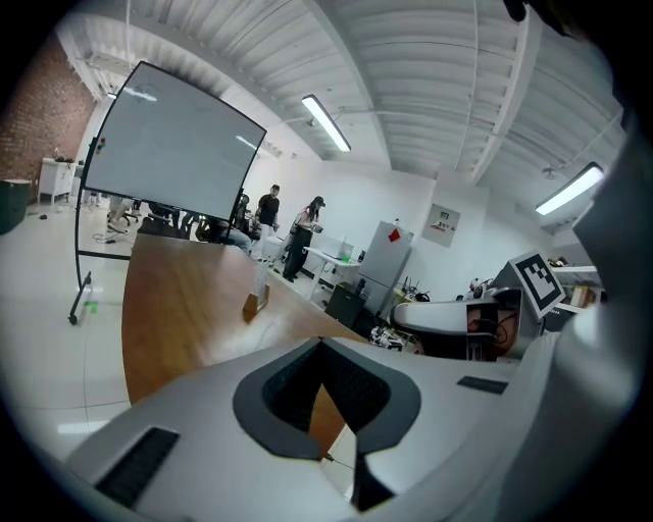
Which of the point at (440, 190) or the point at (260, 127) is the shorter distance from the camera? the point at (260, 127)
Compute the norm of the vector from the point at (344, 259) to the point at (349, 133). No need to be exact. 2.4 metres
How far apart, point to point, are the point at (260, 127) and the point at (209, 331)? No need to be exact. 1.6 metres
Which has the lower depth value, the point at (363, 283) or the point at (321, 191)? the point at (363, 283)
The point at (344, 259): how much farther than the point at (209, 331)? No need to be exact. 1.9 metres
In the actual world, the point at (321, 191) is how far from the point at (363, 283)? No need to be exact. 2.5 metres
